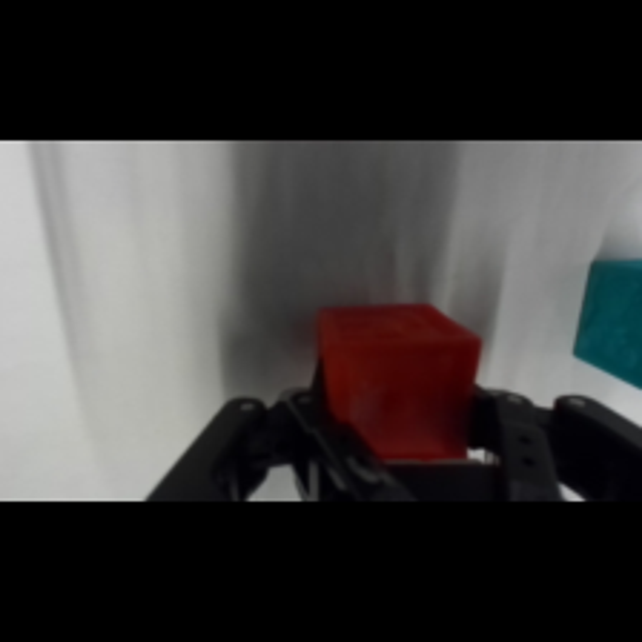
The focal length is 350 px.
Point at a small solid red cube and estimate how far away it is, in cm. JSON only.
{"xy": [402, 376], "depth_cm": 11.8}
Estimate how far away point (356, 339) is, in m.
0.12
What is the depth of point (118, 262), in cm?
16.8
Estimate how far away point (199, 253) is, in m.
0.17
